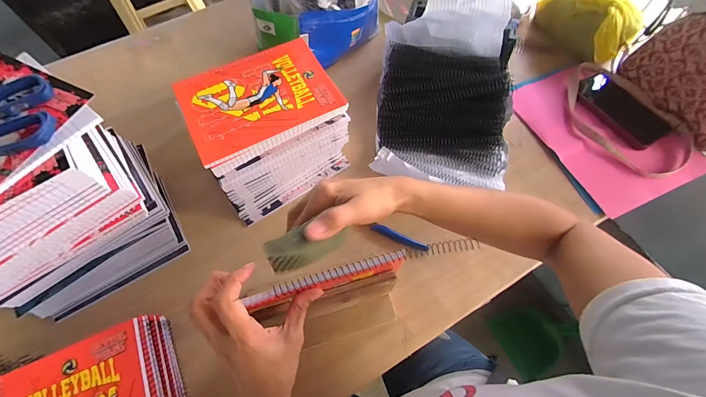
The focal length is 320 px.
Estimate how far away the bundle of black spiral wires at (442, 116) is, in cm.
54.0
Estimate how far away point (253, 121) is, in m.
0.425
